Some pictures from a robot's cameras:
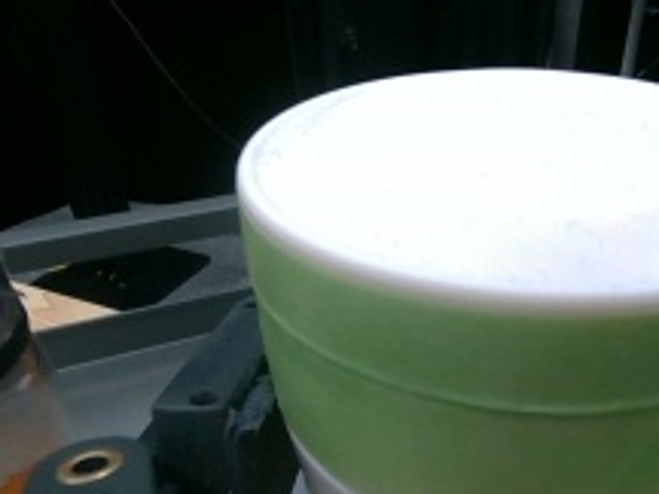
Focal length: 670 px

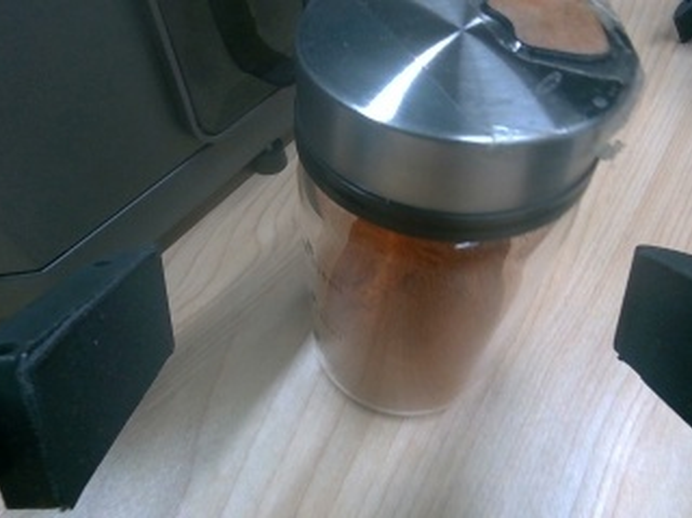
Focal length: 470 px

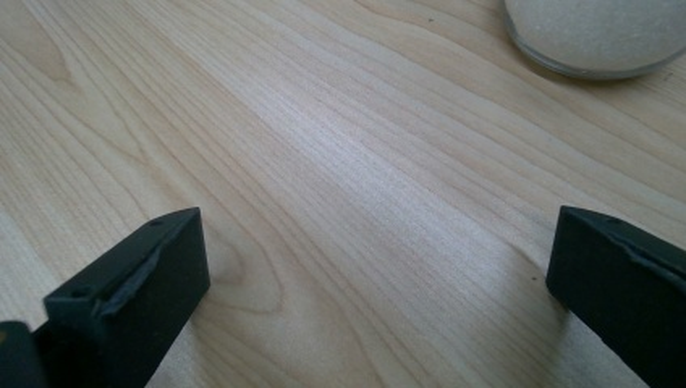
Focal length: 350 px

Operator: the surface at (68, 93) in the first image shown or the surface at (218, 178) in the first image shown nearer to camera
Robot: The surface at (68, 93) in the first image shown
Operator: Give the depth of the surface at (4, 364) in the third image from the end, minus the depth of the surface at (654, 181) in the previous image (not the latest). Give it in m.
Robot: -0.03 m
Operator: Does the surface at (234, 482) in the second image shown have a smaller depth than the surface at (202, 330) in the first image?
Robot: Yes
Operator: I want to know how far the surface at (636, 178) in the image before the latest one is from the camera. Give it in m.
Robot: Approximately 0.16 m
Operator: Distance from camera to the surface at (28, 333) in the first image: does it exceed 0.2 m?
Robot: No
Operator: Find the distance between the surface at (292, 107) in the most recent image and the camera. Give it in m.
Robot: Approximately 0.15 m
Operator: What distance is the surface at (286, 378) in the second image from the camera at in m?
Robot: Approximately 0.12 m
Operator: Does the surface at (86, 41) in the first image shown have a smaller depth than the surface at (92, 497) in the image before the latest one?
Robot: No
